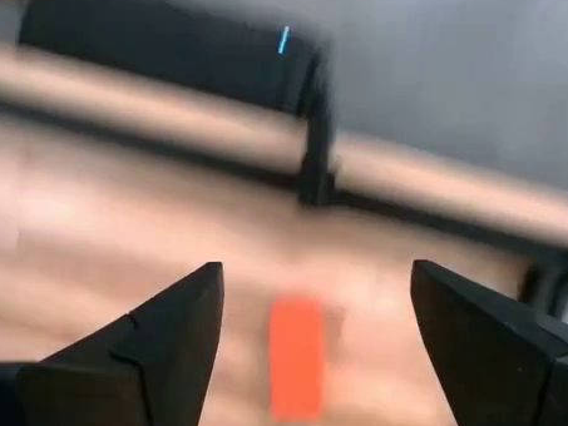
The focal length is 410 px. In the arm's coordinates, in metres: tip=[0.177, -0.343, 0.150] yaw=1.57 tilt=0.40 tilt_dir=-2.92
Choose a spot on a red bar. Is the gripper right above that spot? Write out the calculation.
Red bar: at (297, 356)
Going straight down, the gripper lands at: (324, 244)
Offset right in the picture ≈ -0.015 m
Offset up in the picture ≈ -0.062 m
Picture right, in the arm's axes = (cos(yaw), sin(yaw)) = (cos(1.57), sin(1.57)) = (0.001, 1.000)
Picture up, in the arm's axes = (-sin(yaw), cos(yaw)) = (-1.000, 0.001)
Move = offset right × picture right + offset up × picture up = -0.015 × (0.001, 1.000) + (-0.062) × (-1.000, 0.001) = (0.062, -0.015) m
Goal = tip + move = (0.177, -0.343) + (0.062, -0.015) = (0.239, -0.358) m
Length of the move = √(0.062² + (-0.015)²) = 0.064 m
Lined up (within 0.02 m)? 0.064 ≥ 0.02, so no
